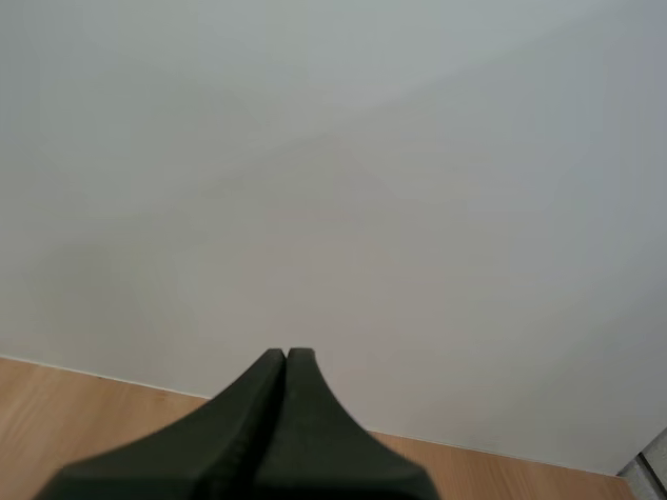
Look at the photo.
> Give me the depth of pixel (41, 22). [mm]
252 mm
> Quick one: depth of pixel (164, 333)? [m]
0.392 m
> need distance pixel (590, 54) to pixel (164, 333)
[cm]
40.5 cm
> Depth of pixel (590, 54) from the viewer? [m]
0.249 m
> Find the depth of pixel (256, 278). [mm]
351 mm
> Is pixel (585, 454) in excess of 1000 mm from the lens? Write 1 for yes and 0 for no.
0
